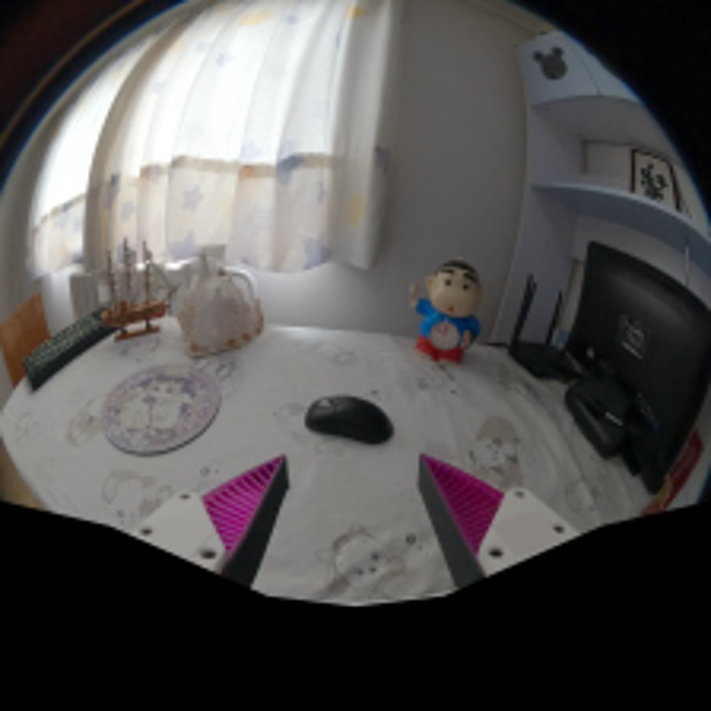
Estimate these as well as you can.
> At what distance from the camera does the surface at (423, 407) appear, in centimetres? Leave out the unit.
45.5
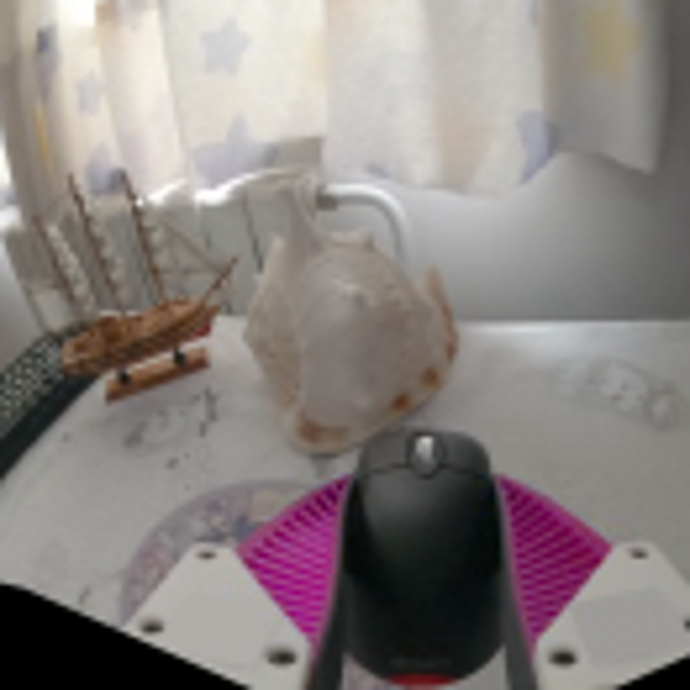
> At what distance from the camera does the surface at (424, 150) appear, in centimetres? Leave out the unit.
52.5
